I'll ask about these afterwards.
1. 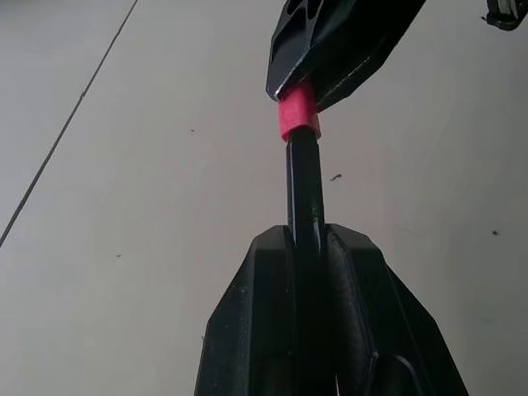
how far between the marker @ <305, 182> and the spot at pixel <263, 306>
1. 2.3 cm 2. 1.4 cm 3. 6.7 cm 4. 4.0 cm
4. 4.0 cm
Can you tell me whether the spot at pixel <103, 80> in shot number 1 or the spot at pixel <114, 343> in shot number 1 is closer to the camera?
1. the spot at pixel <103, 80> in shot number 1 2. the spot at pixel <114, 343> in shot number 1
2. the spot at pixel <114, 343> in shot number 1
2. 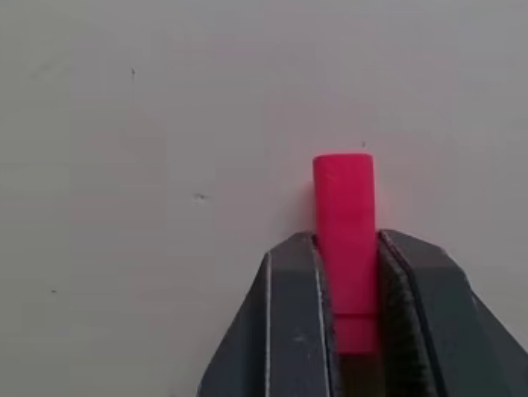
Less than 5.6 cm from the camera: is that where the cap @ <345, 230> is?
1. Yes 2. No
2. No
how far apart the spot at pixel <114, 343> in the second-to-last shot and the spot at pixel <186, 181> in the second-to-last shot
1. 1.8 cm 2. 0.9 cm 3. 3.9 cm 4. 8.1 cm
4. 8.1 cm
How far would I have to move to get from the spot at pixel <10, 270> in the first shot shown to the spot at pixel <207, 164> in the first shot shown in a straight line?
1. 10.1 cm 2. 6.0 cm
1. 10.1 cm
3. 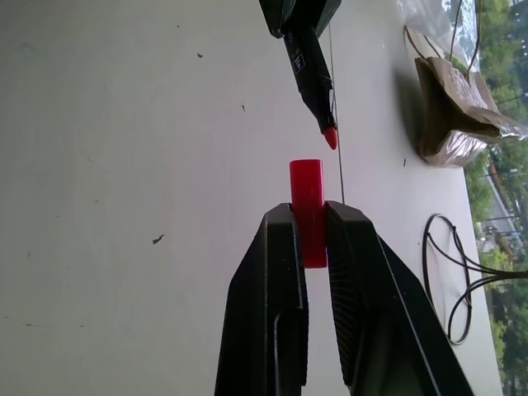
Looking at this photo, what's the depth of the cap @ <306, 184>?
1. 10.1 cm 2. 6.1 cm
1. 10.1 cm
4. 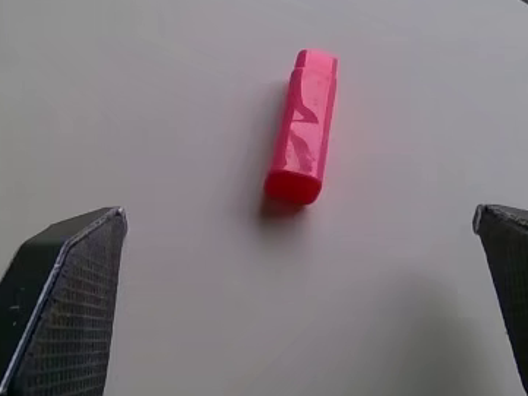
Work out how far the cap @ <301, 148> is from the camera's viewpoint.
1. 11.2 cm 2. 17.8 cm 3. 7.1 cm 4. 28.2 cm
1. 11.2 cm
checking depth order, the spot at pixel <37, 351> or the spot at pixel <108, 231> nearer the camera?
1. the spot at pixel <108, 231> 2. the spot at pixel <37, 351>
2. the spot at pixel <37, 351>
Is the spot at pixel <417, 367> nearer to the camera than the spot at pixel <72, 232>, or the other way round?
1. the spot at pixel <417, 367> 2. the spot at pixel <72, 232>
2. the spot at pixel <72, 232>
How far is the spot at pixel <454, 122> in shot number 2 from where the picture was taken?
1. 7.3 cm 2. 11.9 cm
2. 11.9 cm
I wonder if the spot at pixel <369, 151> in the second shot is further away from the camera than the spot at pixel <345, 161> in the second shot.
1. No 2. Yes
2. Yes
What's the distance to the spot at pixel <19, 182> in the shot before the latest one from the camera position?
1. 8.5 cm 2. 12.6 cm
2. 12.6 cm
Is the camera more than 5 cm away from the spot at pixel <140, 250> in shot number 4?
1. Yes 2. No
1. Yes
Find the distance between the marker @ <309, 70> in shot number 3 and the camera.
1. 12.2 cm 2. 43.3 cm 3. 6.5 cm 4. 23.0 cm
1. 12.2 cm
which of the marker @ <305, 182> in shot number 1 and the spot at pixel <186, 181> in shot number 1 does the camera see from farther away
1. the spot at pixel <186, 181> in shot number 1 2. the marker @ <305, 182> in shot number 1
1. the spot at pixel <186, 181> in shot number 1
